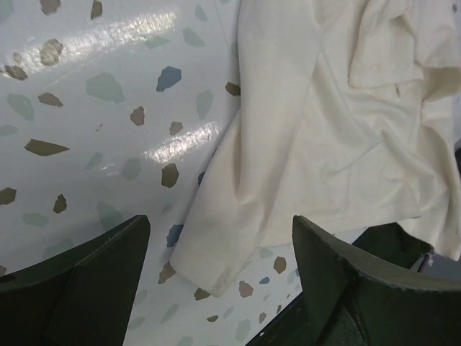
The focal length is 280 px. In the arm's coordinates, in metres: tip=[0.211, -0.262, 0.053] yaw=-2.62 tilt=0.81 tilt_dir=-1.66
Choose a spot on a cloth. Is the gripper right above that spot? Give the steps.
Cloth: at (338, 140)
Going straight down, the gripper lands at: (182, 197)
Offset right in the image: about 0.164 m
Offset up in the image: about 0.032 m
Image right, in the arm's axes = (cos(yaw), sin(yaw)) = (cos(-2.62), sin(-2.62)) = (-0.867, -0.498)
Image up, in the arm's axes = (-sin(yaw), cos(yaw)) = (0.498, -0.867)
Move = offset right * image right + offset up * image up = 0.164 * (-0.867, -0.498) + 0.032 * (0.498, -0.867) = (-0.126, -0.109) m
New position = tip + move = (0.211, -0.262) + (-0.126, -0.109) = (0.085, -0.371) m
Distance to move = sqrt((-0.126)^2 + (-0.109)^2) = 0.167 m
Lined up (within 0.02 m)? 0.167 >= 0.02, so no
